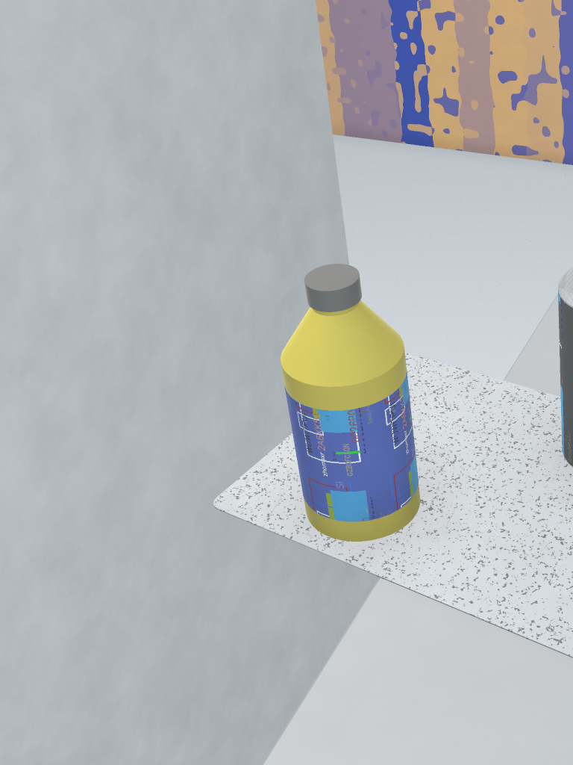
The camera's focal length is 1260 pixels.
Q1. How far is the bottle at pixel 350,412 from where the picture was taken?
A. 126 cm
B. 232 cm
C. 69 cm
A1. C

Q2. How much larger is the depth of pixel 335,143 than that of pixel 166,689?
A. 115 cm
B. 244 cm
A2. B

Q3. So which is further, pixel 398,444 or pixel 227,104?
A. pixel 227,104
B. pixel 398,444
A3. A

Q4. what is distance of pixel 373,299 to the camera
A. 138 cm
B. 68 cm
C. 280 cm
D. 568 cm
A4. C

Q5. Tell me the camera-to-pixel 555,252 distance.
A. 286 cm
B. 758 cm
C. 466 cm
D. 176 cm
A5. A

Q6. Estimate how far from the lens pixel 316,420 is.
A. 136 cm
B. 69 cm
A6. B

